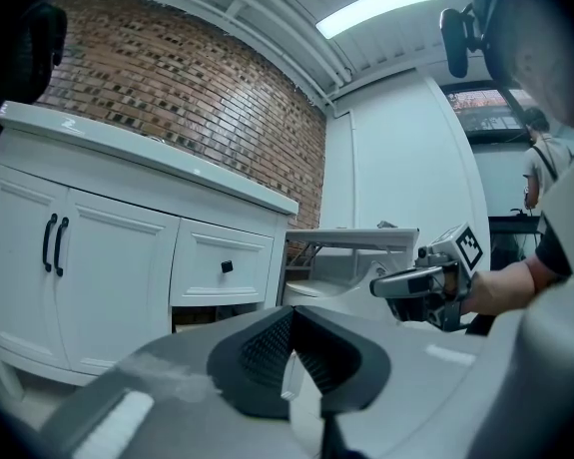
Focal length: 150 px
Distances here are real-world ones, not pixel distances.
From point (304,295), how far is point (398,171)? Roughly is fine.
Just about 1197 mm.
From point (151,212), how far is point (170,302)? Roughly is fine.
Just about 225 mm.
From point (390,194), how far is point (403,182)? Roughly is fine.
Just about 145 mm.
Depth difference? point (398,171) vs. point (170,302). Roughly is fine.
My estimate is 729 mm.
At what distance from the camera does point (151,212) appear? Roughly is fine.
Maybe 275 mm.
